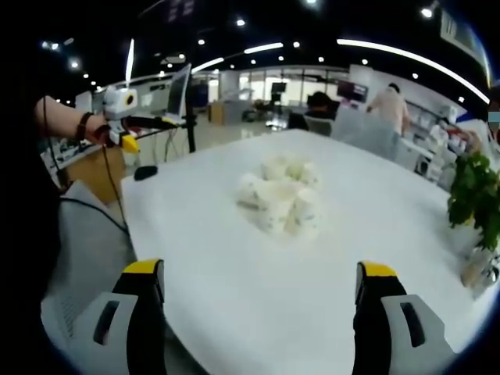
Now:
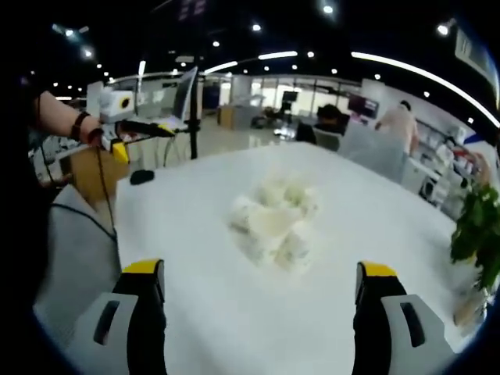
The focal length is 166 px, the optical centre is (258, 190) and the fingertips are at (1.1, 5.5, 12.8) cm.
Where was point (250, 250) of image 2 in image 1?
[259, 221]
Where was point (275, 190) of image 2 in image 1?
[277, 167]
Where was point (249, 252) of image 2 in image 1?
[259, 223]
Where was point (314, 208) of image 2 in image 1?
[314, 181]
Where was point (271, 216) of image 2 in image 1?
[276, 187]
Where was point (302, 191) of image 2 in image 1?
[302, 167]
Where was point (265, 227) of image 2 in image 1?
[273, 194]
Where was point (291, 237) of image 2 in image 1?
[297, 203]
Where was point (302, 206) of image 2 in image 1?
[303, 180]
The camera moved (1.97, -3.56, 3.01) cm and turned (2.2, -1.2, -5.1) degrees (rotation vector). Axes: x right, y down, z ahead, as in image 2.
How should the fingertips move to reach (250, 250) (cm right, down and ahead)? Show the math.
Match in image 1: (259, 221)
Lens distortion: too large to triangulate
Estimated depth ≈ 31.0 cm
Right of the camera ≈ -1.5 cm
Down from the camera ≈ 11.7 cm
From the fingertips = (right, down, depth) - fingertips = (-1.5, 11.7, 31.0) - (1.1, 5.5, 12.8) = (-2.6, 6.2, 18.2) cm
Between the fingers? no
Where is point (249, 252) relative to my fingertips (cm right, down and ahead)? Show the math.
Match in image 1: (259, 223)
Lens distortion: too large to triangulate
Estimated depth ≈ 30.5 cm
Right of the camera ≈ -1.6 cm
Down from the camera ≈ 12.0 cm
From the fingertips = (right, down, depth) - fingertips = (-1.6, 12.0, 30.5) - (1.1, 5.5, 12.8) = (-2.7, 6.5, 17.7) cm
Between the fingers? no
